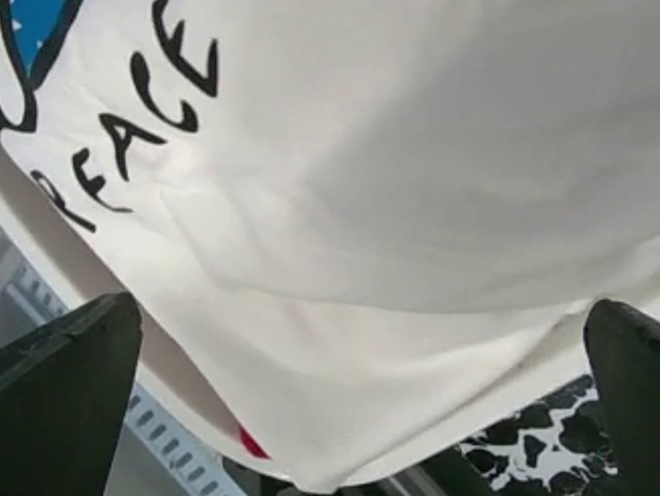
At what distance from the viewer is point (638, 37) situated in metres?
0.164

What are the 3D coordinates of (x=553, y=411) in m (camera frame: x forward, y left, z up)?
(0.336, -0.096, -0.070)

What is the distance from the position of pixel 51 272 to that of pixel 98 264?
0.017 m

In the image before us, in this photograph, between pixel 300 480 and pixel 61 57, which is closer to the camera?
pixel 61 57

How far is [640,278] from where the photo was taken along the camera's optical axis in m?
0.206

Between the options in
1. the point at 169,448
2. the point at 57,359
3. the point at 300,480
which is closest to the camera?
the point at 57,359

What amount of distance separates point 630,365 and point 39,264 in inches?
9.82

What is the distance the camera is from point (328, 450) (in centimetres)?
26.7

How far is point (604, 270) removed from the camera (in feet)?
0.667

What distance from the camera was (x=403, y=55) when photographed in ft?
0.576

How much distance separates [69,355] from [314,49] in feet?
0.321

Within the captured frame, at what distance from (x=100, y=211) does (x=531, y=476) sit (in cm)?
22.5

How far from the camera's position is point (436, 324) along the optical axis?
0.230 m

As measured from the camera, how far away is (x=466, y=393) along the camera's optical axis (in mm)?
239

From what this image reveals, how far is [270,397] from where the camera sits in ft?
0.876

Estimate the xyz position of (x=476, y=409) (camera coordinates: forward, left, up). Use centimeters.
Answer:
(24.5, -4.6, -5.0)

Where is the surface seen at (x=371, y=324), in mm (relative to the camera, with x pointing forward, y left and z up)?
(238, -13, -23)

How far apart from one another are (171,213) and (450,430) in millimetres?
111

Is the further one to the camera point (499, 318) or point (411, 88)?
point (499, 318)

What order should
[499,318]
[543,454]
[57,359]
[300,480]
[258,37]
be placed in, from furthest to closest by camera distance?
[543,454]
[300,480]
[499,318]
[258,37]
[57,359]

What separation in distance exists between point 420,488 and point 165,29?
10.65 inches

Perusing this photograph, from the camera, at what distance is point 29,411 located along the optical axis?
0.352 feet

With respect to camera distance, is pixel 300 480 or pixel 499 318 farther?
pixel 300 480
